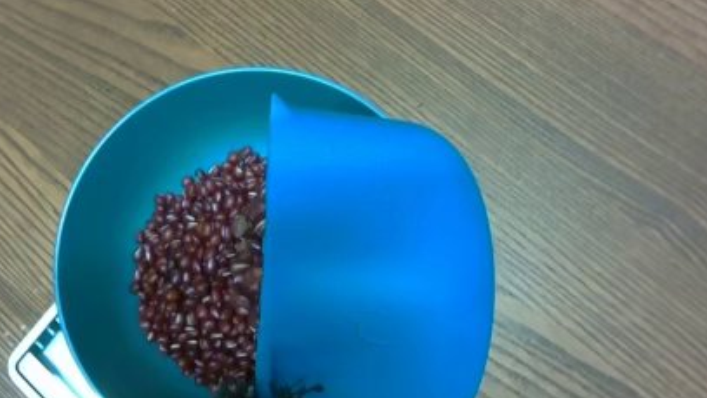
Of the surface at [450, 40] and the surface at [273, 306], which lies nearer to the camera? Return JSON. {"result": "surface at [273, 306]"}
What's the camera's distance to the surface at [596, 317], in metres? Roughly is fine. Return JSON. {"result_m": 0.34}
Please verify whether the lens is less than 0.42 m from the surface at [0, 308]. Return JSON. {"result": true}
Which has the larger depth value, the surface at [688, 209] or the surface at [429, 218]? Return JSON. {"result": "surface at [688, 209]"}
How far apart are the surface at [429, 218] and the surface at [0, 308] in real space, point to point, in metres? Roughly is fine. Return JSON. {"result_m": 0.31}
Camera-to-surface at [7, 261] range, in metres? Roughly is fine. Return JSON. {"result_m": 0.32}
What is the direct line distance between the surface at [450, 40] and the surface at [7, 261], in metres? Roughly is fine. Return JSON. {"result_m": 0.31}
